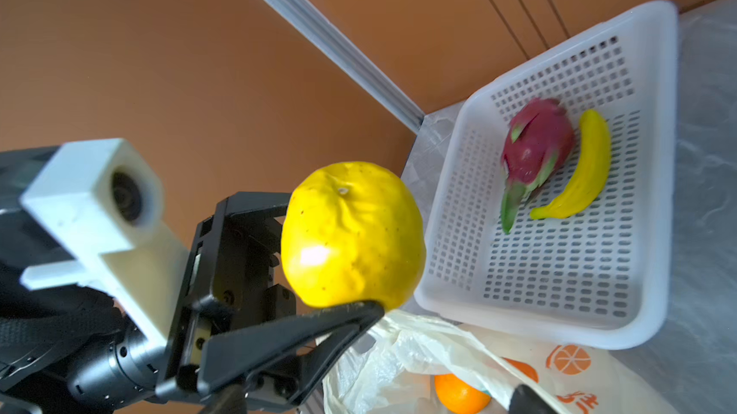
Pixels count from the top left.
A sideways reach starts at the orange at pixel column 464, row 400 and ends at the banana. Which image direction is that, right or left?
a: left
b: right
b

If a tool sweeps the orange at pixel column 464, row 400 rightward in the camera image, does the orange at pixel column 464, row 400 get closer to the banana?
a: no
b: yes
b

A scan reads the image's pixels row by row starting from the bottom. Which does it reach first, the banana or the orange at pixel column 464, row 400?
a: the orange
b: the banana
a

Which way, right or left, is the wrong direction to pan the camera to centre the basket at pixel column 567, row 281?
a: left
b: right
a

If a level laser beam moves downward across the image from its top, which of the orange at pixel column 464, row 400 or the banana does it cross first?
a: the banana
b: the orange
a

